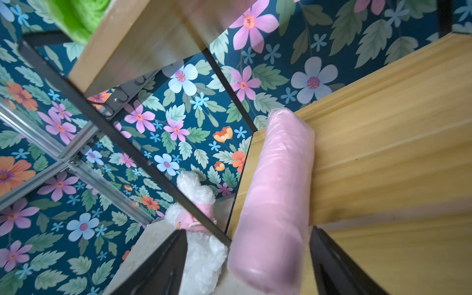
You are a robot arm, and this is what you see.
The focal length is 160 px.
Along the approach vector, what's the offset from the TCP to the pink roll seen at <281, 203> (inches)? 1.1 in
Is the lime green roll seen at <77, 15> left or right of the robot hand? left
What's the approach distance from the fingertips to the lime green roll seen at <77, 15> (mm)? 55 mm
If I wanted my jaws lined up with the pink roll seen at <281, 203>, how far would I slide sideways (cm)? right: 2.2 cm
